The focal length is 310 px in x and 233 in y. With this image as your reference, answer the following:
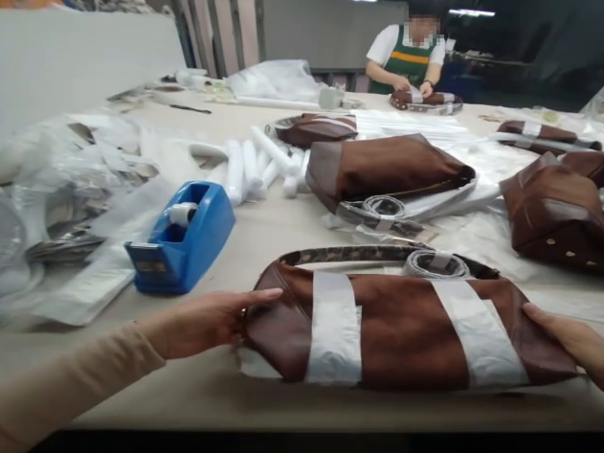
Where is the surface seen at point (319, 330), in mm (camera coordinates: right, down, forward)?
(18, 133, 289)

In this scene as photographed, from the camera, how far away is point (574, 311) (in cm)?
38.3

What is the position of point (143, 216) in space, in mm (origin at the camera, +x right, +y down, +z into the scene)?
(-244, -19, 527)

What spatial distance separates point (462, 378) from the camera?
9.80 inches

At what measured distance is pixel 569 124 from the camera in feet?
4.542

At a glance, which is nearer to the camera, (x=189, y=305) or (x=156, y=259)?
(x=189, y=305)

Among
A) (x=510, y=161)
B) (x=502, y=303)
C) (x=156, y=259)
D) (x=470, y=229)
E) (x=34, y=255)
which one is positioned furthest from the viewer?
(x=510, y=161)

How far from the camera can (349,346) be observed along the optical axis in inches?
10.78

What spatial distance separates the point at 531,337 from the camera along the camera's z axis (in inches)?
11.16

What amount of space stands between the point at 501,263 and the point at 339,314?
0.346 metres

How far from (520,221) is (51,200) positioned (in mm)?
741

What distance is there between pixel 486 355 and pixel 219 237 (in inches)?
16.65

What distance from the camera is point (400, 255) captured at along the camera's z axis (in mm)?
474

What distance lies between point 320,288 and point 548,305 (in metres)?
0.347

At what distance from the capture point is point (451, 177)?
600 mm

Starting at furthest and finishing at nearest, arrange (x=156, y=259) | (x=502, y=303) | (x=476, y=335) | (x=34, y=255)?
(x=34, y=255) > (x=156, y=259) > (x=502, y=303) > (x=476, y=335)

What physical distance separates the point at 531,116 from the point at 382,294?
1854 millimetres

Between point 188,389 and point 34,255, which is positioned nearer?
point 188,389

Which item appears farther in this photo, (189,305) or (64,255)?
(64,255)

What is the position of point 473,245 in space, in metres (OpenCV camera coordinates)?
(0.312, 0.045, 0.519)

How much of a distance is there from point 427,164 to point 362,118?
788 mm

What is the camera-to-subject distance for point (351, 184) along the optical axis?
0.537m

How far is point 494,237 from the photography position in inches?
21.27
